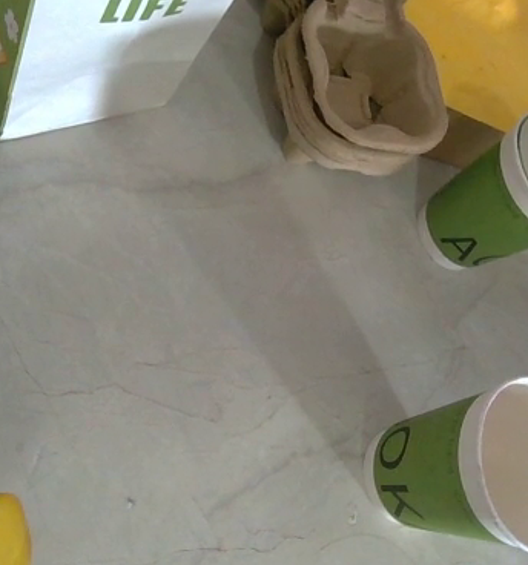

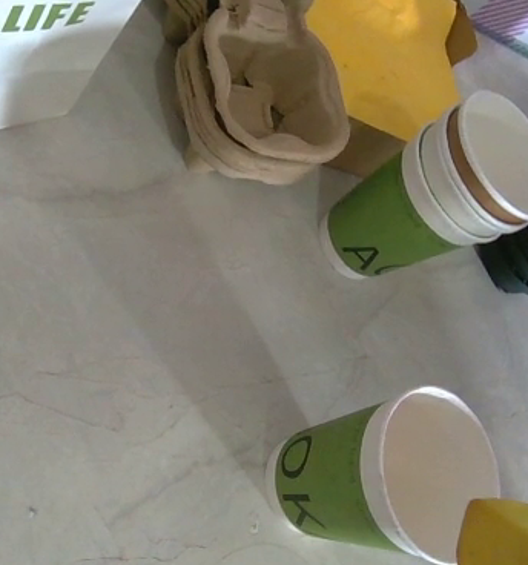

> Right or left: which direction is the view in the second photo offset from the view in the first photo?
right
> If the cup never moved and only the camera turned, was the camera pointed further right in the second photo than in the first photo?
yes
